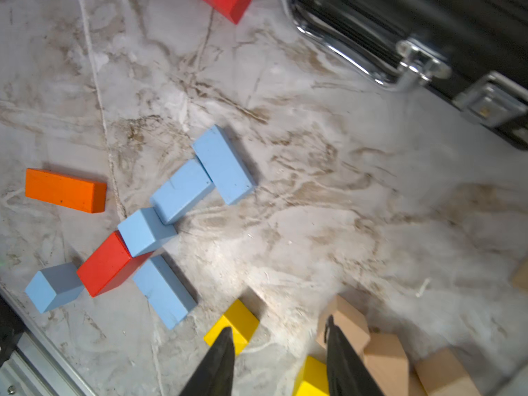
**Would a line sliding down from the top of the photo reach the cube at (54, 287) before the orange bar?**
No.

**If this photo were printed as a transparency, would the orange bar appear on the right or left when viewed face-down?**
Right.

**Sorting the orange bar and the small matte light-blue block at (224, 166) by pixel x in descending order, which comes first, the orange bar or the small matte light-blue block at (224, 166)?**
The small matte light-blue block.

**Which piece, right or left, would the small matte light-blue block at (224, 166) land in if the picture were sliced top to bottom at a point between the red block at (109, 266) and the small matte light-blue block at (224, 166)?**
Right.

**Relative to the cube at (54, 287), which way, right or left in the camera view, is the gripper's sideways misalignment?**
Right.

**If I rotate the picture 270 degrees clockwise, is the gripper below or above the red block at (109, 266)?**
Above.

